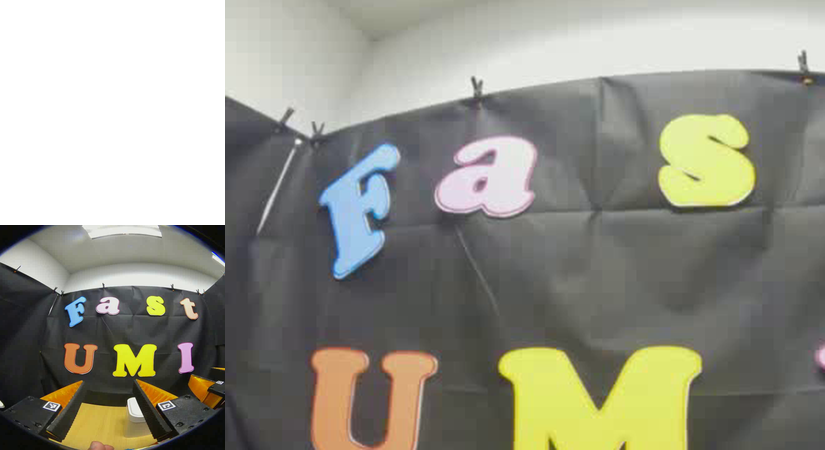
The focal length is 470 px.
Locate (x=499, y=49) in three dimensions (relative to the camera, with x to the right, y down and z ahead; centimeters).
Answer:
(-12.0, -80.3, 174.3)

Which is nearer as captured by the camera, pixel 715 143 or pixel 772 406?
pixel 772 406

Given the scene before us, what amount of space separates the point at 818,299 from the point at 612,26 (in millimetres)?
1356

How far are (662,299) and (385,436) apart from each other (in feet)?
1.912

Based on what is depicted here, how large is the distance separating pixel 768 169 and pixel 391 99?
1.517 meters

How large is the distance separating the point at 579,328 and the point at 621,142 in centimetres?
44.8

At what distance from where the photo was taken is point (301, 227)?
1.097 m

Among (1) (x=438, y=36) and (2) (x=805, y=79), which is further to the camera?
(1) (x=438, y=36)

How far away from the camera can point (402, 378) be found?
0.822 m

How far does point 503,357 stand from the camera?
0.777 metres

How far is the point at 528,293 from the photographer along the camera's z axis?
827mm

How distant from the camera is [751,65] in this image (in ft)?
3.240

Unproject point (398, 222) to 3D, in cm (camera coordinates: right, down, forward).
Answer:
(-27.8, -2.0, 102.3)

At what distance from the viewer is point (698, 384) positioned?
64.3 cm

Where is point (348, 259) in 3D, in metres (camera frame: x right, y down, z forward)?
(-0.393, 0.063, 1.001)

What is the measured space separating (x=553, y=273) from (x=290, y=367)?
0.631 meters

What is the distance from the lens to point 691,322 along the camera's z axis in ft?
2.314

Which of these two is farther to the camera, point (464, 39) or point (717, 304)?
point (464, 39)

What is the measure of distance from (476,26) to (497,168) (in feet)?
4.148

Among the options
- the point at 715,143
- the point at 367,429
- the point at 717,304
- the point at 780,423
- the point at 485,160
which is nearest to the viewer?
the point at 780,423

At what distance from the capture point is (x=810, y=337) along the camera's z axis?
0.620 metres

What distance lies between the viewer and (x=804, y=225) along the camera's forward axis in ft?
2.372

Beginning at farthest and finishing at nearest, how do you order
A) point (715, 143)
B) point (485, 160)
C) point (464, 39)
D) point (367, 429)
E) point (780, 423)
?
point (464, 39)
point (485, 160)
point (715, 143)
point (367, 429)
point (780, 423)
